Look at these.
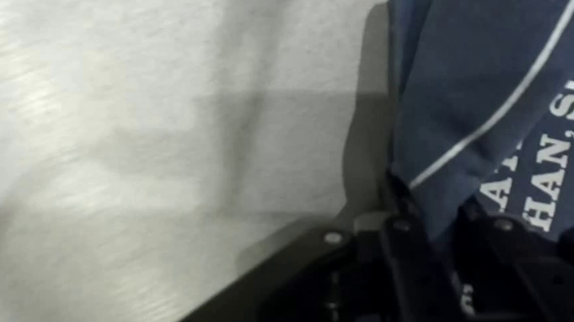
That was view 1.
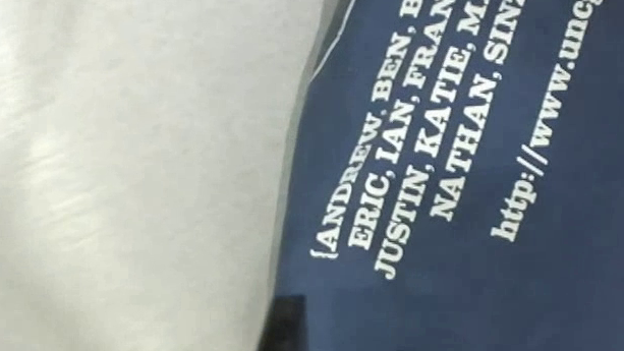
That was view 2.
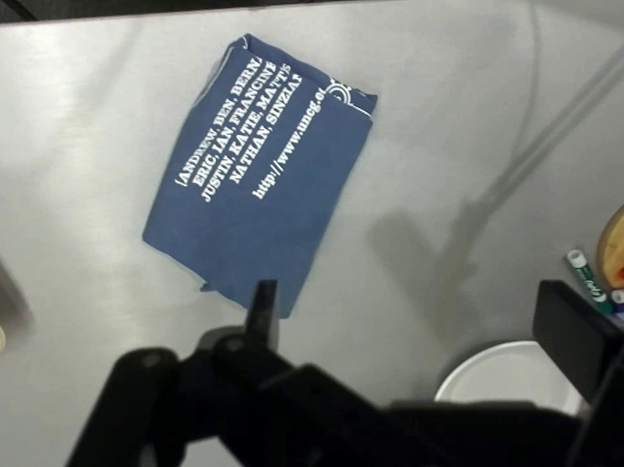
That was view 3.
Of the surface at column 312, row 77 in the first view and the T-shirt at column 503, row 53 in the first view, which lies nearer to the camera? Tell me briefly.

The T-shirt at column 503, row 53 in the first view is closest.

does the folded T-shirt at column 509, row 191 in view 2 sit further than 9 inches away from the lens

Yep

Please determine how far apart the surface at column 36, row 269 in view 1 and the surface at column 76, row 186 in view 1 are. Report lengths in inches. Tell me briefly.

Just about 1.2 inches.

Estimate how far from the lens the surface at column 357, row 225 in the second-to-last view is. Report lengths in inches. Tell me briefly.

It's roughly 12.8 inches from the lens.

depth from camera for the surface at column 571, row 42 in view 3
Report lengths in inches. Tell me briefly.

21.0 inches, roughly.

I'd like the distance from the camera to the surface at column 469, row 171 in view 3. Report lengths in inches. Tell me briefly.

Roughly 22.2 inches.

